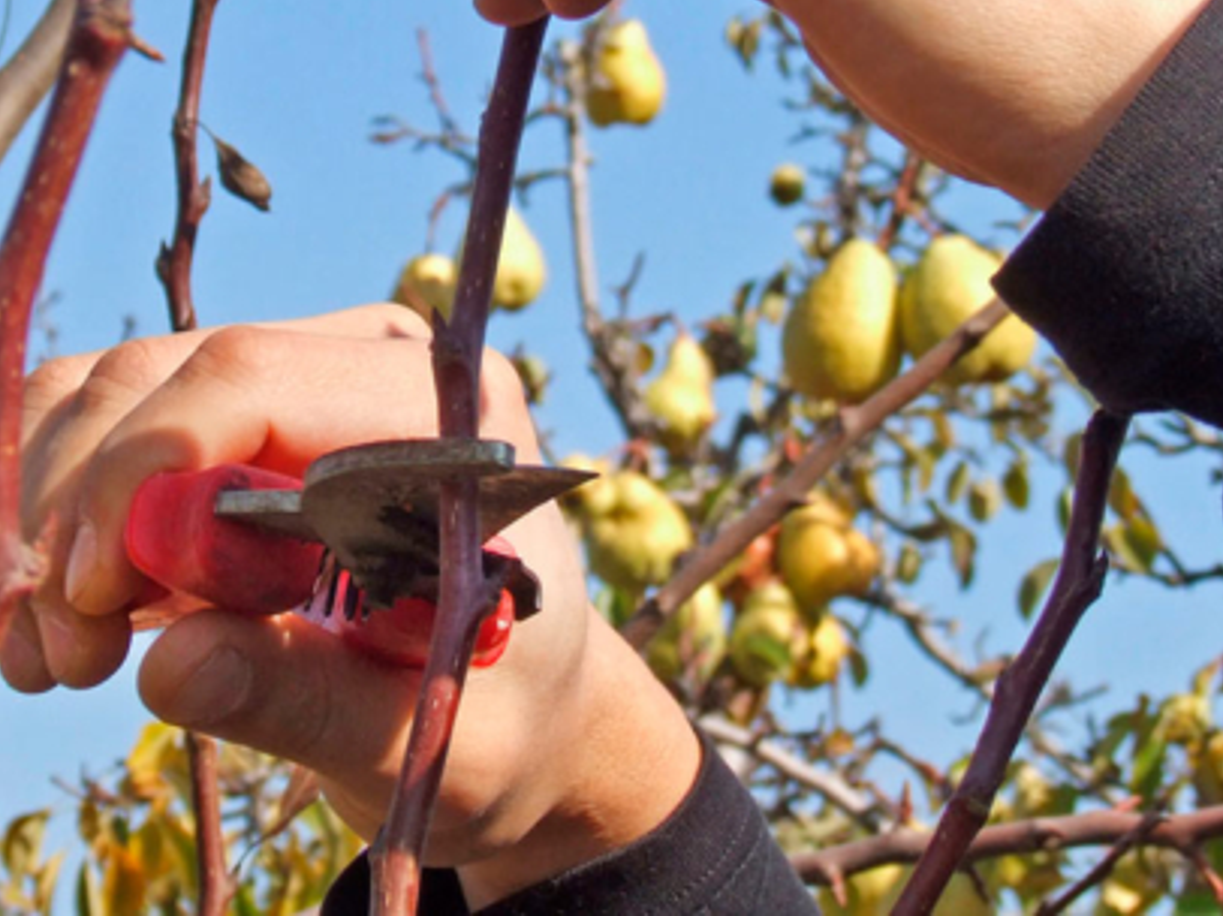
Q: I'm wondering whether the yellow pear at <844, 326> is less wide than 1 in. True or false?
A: false
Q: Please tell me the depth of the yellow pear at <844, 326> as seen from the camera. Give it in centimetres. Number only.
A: 167.6
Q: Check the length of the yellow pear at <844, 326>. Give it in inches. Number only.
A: 3.3
